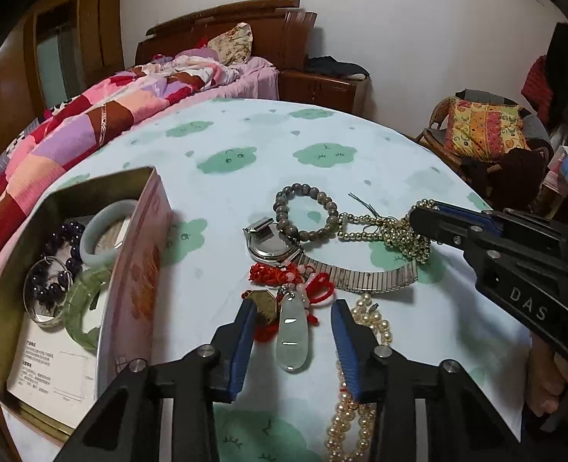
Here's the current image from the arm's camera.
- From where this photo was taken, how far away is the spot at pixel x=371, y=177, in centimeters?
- I'd say 22.7 cm.
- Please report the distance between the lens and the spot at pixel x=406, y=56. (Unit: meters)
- Estimated at 1.170 m.
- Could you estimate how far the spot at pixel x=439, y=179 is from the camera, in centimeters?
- Maybe 22.2 cm.
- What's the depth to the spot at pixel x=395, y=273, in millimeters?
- Depth: 135 mm.
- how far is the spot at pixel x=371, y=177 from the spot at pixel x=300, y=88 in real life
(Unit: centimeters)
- That's roughly 143.2 cm.
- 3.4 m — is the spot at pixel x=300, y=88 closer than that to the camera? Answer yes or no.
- Yes
